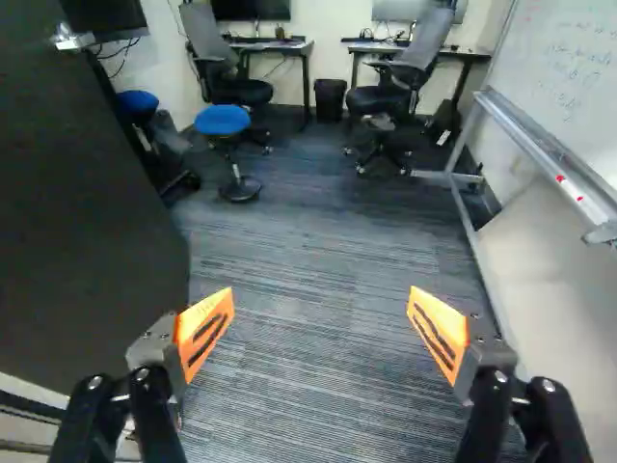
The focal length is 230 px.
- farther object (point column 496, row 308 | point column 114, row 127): point column 496, row 308
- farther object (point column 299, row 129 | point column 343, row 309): point column 299, row 129
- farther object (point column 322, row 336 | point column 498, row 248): point column 498, row 248
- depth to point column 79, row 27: 106.2 centimetres
